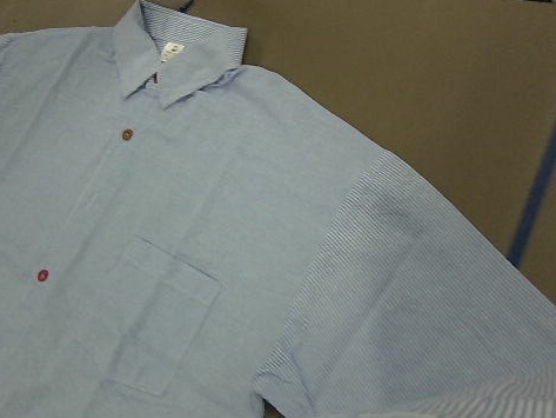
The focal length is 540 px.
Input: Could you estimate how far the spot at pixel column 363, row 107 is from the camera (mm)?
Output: 484 mm
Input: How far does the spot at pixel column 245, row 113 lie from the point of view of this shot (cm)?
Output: 52.5 cm
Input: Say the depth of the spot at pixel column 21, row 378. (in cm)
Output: 50.5 cm
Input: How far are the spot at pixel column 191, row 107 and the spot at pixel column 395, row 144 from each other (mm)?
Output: 213 mm
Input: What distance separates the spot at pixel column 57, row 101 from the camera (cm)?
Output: 63.0 cm
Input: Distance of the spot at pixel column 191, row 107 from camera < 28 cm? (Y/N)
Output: N
